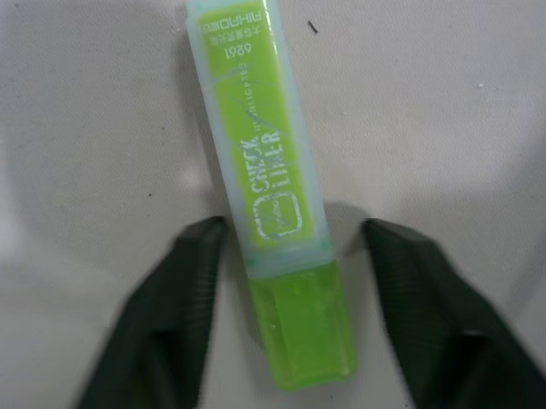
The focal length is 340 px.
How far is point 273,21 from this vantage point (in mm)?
83

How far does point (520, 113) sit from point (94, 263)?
13.4 cm

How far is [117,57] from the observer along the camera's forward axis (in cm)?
9.5

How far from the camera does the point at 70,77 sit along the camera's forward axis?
9.6cm

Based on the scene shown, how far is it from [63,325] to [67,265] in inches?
0.76

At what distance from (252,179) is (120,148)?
4.3 cm

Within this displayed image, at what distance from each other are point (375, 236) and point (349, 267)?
0.014 m

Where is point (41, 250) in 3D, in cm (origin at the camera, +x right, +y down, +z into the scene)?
(-7.1, 1.4, 10.3)

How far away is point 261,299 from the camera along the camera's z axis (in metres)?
0.090

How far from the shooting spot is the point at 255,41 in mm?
82

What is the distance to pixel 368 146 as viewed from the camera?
97mm

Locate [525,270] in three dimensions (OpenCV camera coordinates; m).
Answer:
(0.076, 0.020, 0.100)

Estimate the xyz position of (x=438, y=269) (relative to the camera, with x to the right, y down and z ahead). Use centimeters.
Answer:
(3.5, 1.4, 7.1)

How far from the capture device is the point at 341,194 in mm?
99

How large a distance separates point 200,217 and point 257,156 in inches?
1.12

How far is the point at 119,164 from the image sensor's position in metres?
0.099

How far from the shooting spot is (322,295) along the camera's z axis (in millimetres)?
88
